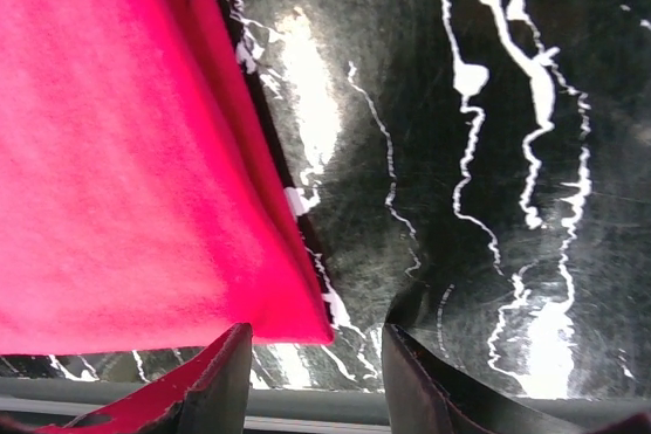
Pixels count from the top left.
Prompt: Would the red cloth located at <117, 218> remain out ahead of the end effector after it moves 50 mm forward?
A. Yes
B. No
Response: B

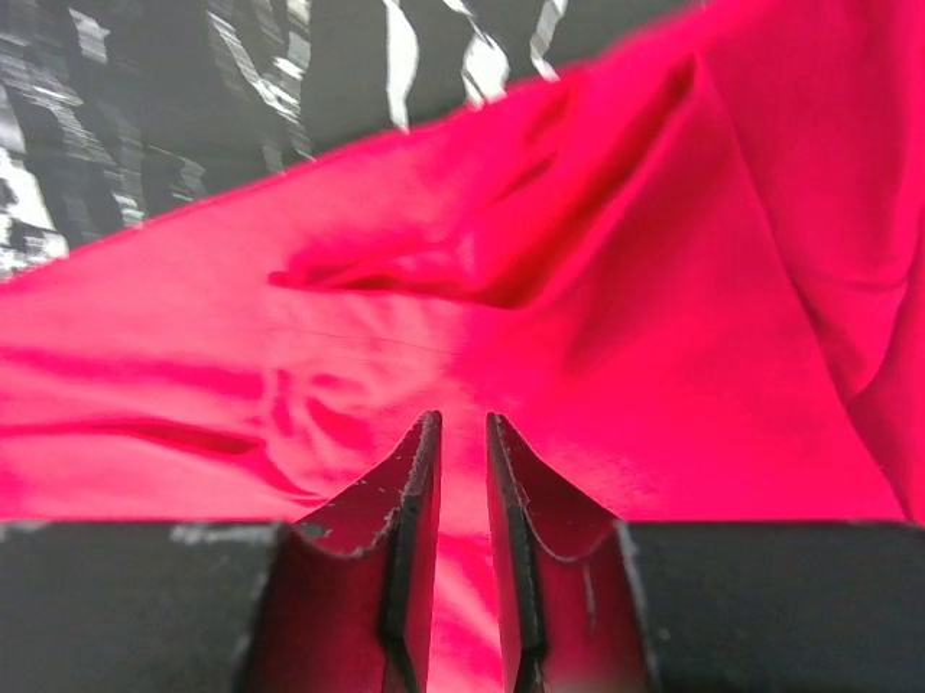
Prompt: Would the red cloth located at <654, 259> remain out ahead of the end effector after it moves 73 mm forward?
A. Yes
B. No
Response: B

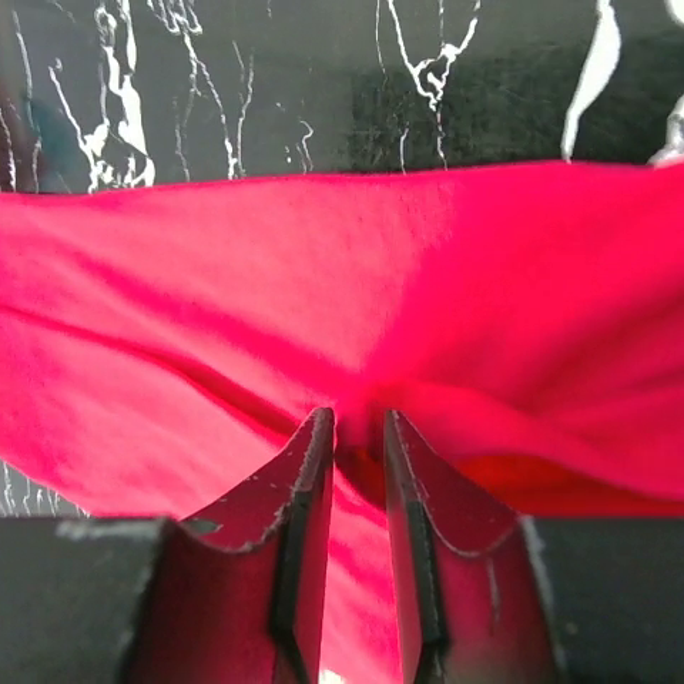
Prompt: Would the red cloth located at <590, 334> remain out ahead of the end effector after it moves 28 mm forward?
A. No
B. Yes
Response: A

